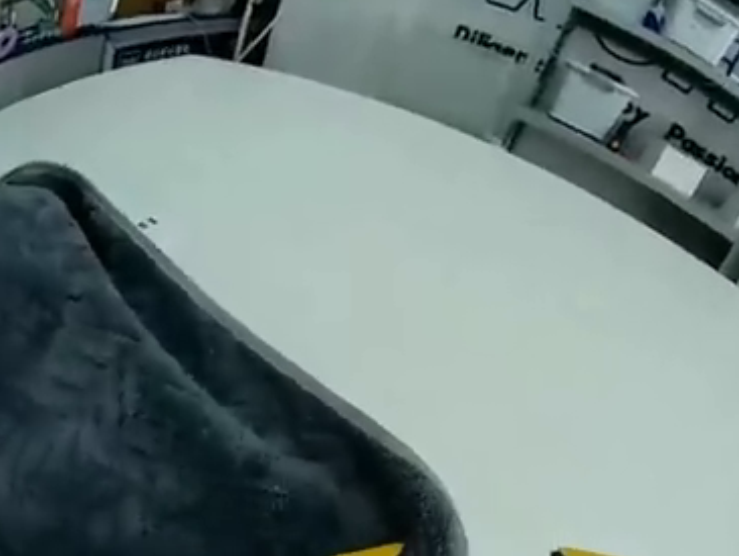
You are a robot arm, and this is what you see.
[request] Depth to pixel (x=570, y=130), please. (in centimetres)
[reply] 159.2
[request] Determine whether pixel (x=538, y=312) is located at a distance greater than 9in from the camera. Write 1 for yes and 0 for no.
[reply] 1
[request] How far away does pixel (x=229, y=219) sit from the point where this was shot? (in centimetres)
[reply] 34.1
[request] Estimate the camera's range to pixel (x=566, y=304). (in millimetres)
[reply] 345
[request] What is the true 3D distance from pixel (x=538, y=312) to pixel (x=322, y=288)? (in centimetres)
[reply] 17.1
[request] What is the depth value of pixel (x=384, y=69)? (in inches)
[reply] 87.3
